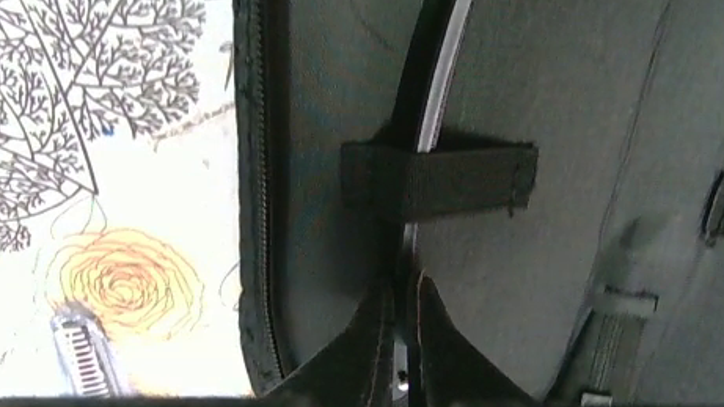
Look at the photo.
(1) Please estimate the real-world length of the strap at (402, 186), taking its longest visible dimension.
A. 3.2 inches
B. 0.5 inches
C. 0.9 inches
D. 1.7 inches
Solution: D.
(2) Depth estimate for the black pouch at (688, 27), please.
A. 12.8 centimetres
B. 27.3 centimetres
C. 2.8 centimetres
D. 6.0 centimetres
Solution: A.
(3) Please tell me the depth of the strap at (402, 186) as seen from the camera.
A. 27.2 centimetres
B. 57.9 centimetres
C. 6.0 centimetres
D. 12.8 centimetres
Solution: D.
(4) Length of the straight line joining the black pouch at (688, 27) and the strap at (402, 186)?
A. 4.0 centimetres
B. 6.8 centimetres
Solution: B.
